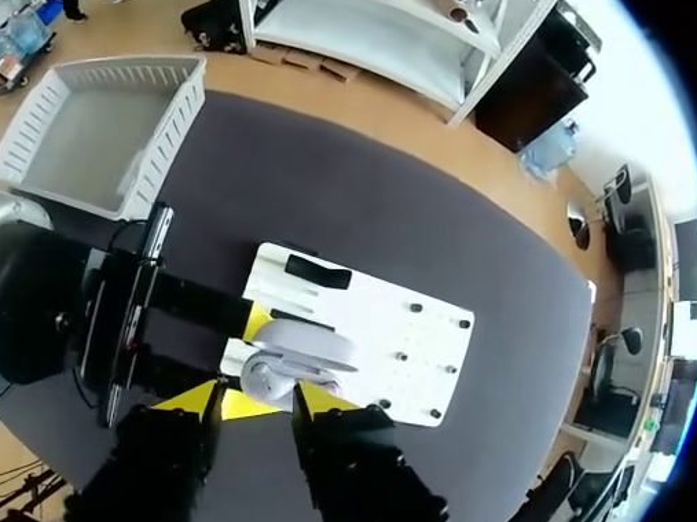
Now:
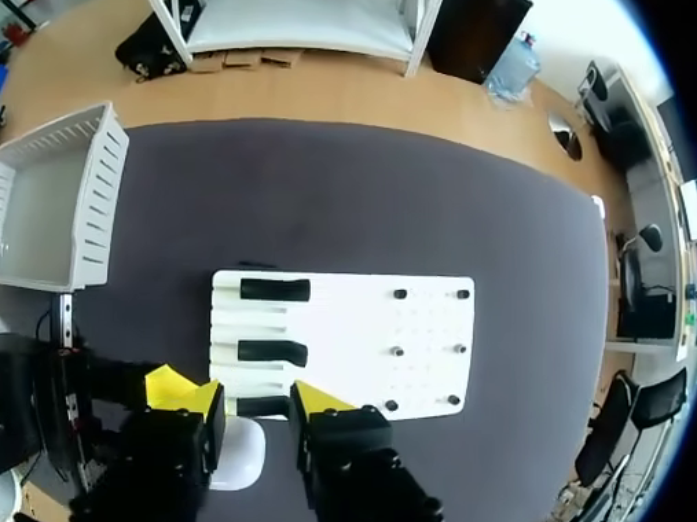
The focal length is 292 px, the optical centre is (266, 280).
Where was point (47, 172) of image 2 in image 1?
[107, 103]
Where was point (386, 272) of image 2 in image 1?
[407, 286]
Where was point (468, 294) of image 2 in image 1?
[468, 325]
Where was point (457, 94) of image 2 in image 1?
[491, 154]
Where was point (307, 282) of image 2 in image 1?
[348, 273]
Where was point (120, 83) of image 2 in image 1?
[176, 45]
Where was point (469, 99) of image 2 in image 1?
[501, 163]
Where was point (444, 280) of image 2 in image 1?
[452, 308]
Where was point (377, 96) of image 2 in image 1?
[416, 134]
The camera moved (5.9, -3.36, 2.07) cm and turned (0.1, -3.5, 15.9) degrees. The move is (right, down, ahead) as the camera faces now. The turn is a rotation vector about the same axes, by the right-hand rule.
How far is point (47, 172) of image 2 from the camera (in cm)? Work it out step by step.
In image 1: (107, 103)
Lens distortion: too large to triangulate
Depth ≈ 37.7 cm
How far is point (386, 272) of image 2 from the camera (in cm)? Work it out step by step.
In image 1: (407, 286)
Lens distortion: too large to triangulate
Depth ≈ 29.4 cm
